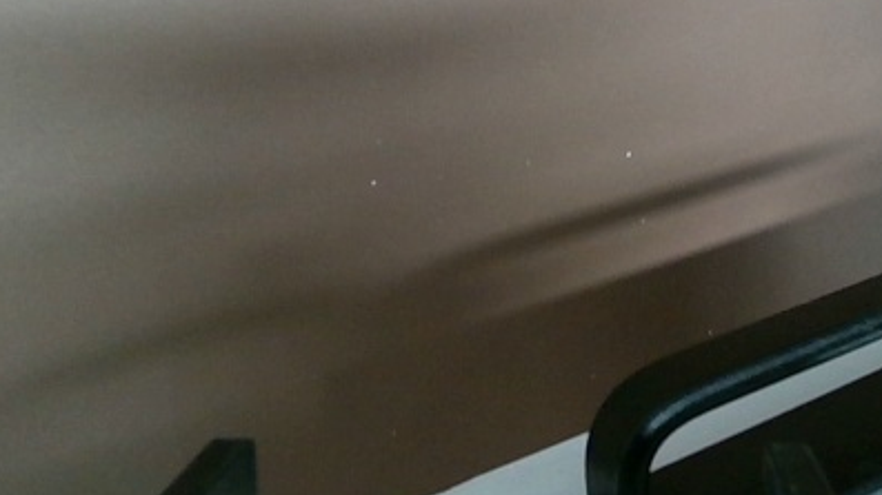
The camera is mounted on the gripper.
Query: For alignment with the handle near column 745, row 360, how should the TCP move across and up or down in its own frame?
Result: Right 4.6 cm; up 1.6 cm.
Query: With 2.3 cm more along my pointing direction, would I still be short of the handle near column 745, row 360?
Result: Nope.
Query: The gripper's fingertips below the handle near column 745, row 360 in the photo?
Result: Yep.
